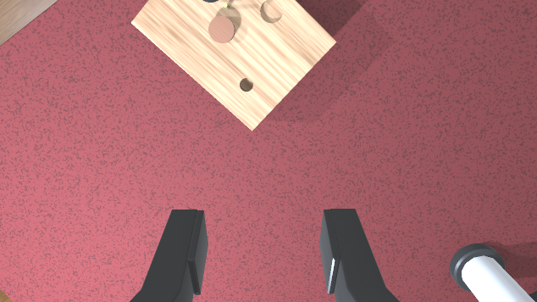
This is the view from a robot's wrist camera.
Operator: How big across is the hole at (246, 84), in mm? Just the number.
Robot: 19
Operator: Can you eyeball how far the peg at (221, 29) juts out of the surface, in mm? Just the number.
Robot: 13
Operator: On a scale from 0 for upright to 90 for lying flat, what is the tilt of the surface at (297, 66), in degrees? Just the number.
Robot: 90
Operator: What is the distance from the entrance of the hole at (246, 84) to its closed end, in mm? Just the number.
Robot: 14
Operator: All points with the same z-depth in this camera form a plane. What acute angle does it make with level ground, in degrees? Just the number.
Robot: 18
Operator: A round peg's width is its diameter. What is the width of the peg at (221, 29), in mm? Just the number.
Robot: 34
